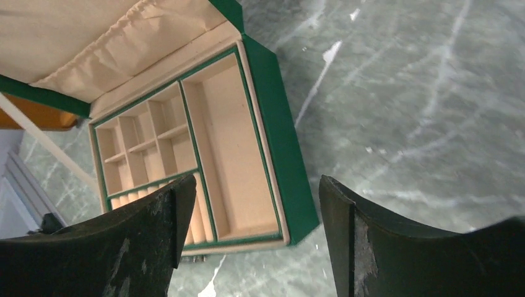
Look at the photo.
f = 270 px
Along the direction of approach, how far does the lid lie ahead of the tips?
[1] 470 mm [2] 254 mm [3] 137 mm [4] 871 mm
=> [3] 137 mm
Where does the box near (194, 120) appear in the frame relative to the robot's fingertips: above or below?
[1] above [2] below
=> [1] above
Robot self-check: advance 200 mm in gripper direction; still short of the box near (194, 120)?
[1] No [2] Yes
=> [1] No
